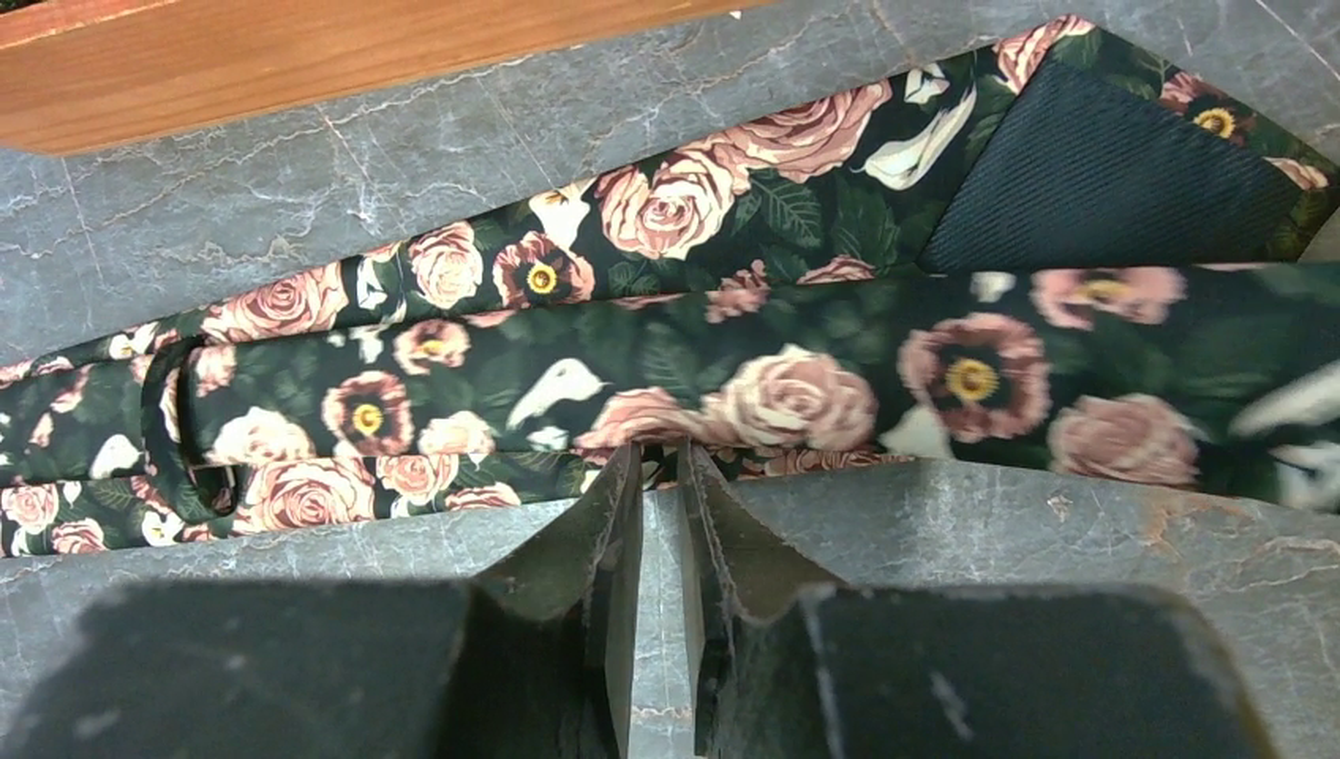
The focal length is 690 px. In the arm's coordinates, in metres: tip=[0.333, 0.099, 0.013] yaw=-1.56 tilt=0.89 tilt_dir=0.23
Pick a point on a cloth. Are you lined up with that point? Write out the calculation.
Cloth: at (732, 296)
Where the gripper would land, going straight down: (660, 457)
Gap right in the picture ~ 0.016 m
Gap up in the picture ~ 0.035 m
Picture right, in the arm's axes = (cos(yaw), sin(yaw)) = (cos(-1.56), sin(-1.56)) = (0.011, -1.000)
Picture up, in the arm's axes = (-sin(yaw), cos(yaw)) = (1.000, 0.011)
Move = gap right * picture right + gap up * picture up = 0.016 * (0.011, -1.000) + 0.035 * (1.000, 0.011) = (0.035, -0.016) m
Goal = tip + move = (0.333, 0.099) + (0.035, -0.016) = (0.368, 0.083) m
Distance to move = sqrt(0.035**2 + (-0.016)**2) = 0.038 m
Lined up (within 0.02 m)? 0.038 >= 0.02, so no
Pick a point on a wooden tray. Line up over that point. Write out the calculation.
Wooden tray: at (124, 70)
Where the gripper would land, going straight down: (660, 457)
Gap right in the picture ~ -0.117 m
Gap up in the picture ~ 0.086 m
Picture right, in the arm's axes = (cos(yaw), sin(yaw)) = (cos(-1.56), sin(-1.56)) = (0.011, -1.000)
Picture up, in the arm's axes = (-sin(yaw), cos(yaw)) = (1.000, 0.011)
Move = gap right * picture right + gap up * picture up = -0.117 * (0.011, -1.000) + 0.086 * (1.000, 0.011) = (0.085, 0.118) m
Goal = tip + move = (0.333, 0.099) + (0.085, 0.118) = (0.418, 0.217) m
Distance to move = sqrt(0.085**2 + 0.118**2) = 0.145 m
Lined up before moving (within 0.02 m)? 0.145 >= 0.02, so no
